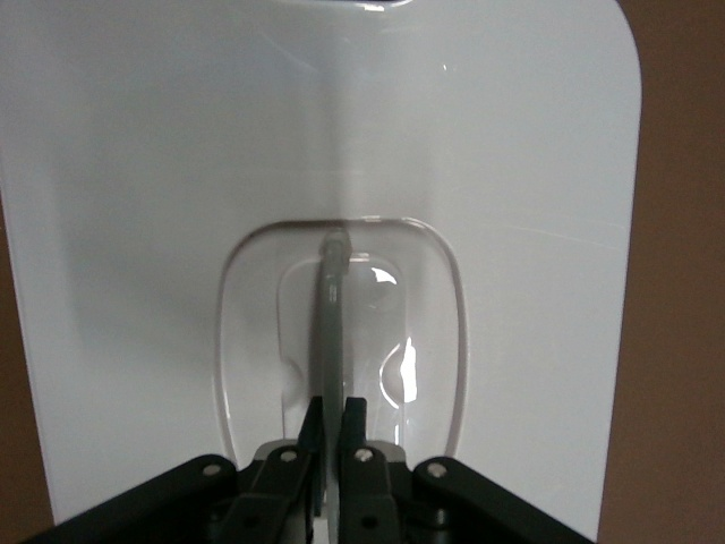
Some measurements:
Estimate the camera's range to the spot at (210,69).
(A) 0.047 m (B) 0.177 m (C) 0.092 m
(B)
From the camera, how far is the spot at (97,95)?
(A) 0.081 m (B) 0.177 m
(B)
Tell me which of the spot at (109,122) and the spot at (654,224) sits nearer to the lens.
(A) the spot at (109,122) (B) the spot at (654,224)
(A)
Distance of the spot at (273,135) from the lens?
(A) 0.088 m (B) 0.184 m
(B)
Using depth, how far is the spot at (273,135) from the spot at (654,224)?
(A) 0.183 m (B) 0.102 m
(A)
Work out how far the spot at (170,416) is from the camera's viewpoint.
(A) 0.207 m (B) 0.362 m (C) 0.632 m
(A)
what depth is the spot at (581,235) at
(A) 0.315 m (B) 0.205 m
(B)
